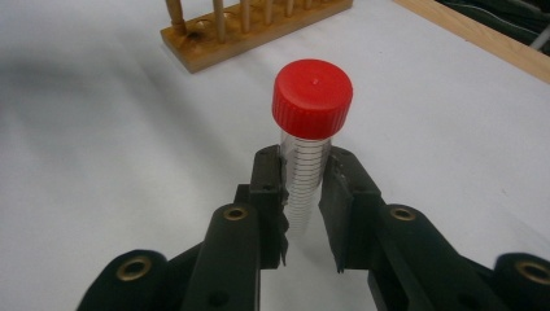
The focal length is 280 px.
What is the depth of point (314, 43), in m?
0.329
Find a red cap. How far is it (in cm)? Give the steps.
Pixel: (314, 91)
Endpoints: (305, 137), (318, 60)
Span in pixels = √((318 - 305)² + (137 - 60)²) = 78 px
True span ≈ 2.0 cm
Depth = focal length · true span / span in pixels = 280 · 2.0 / 78 = 7.2 cm
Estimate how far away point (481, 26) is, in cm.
40.1
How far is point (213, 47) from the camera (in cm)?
29.4
